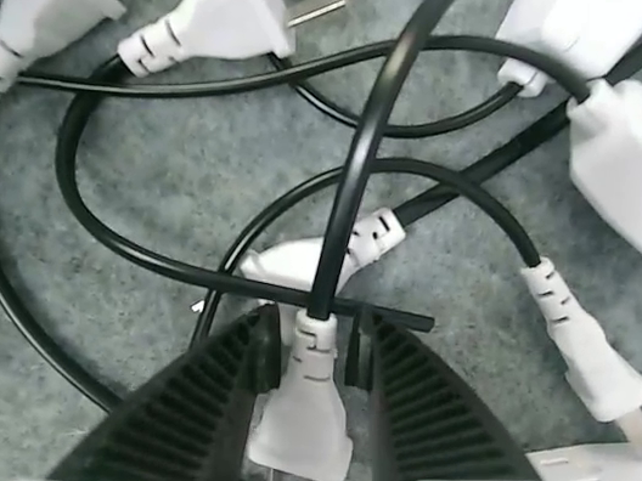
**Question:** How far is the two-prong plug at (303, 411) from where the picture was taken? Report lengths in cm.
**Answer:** 12.9 cm

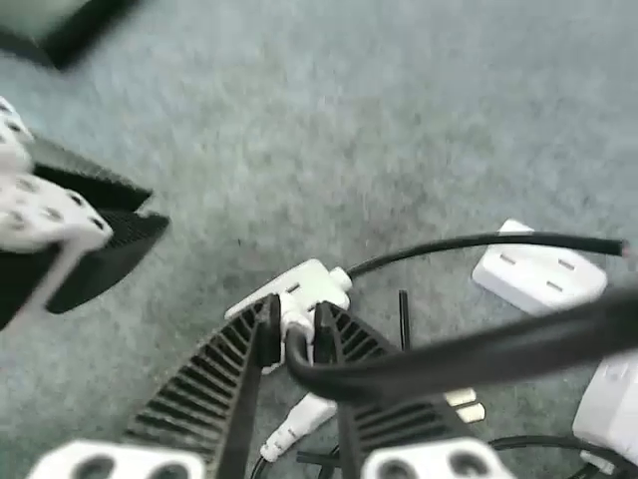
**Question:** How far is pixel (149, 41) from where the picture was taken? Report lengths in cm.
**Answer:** 28.4 cm

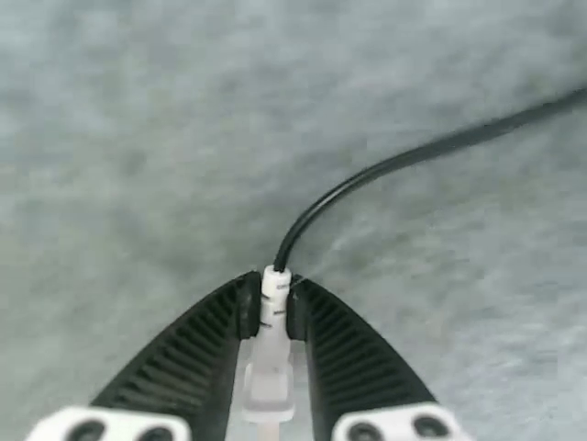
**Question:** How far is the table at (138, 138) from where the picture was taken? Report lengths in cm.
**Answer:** 10.9 cm

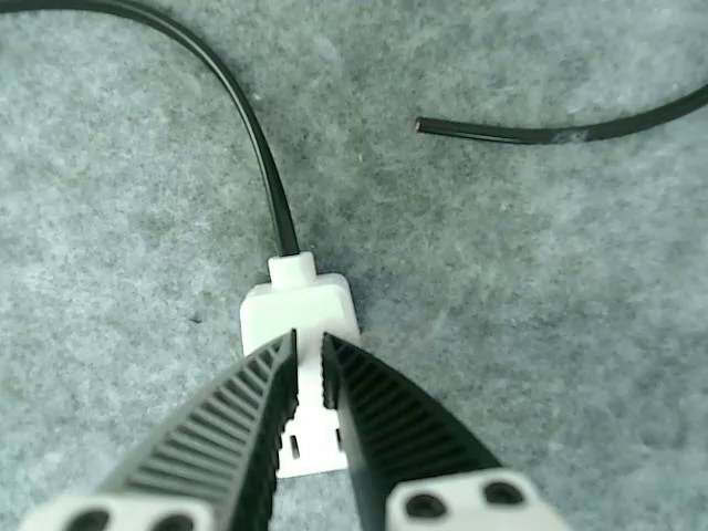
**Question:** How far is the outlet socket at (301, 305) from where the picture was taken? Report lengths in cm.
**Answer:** 11.9 cm

